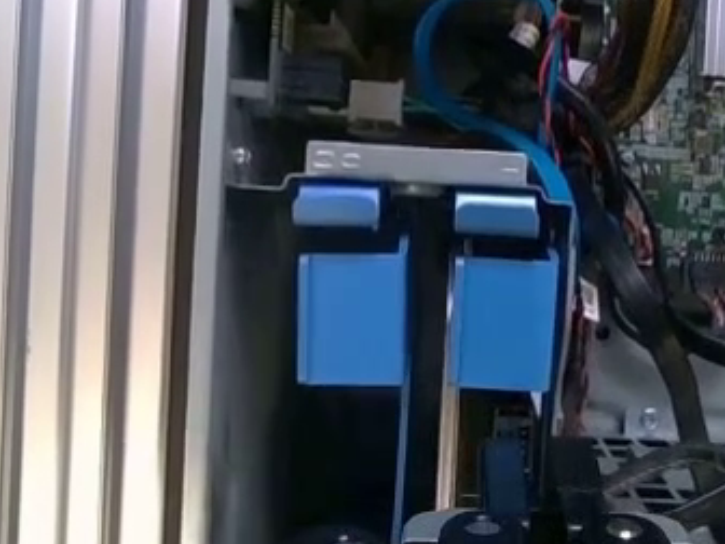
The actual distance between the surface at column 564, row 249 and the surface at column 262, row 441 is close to 96 millimetres.
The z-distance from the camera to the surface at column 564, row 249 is 170 millimetres.
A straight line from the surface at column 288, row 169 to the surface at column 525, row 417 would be 73 millimetres long.
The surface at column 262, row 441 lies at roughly 222 millimetres from the camera.
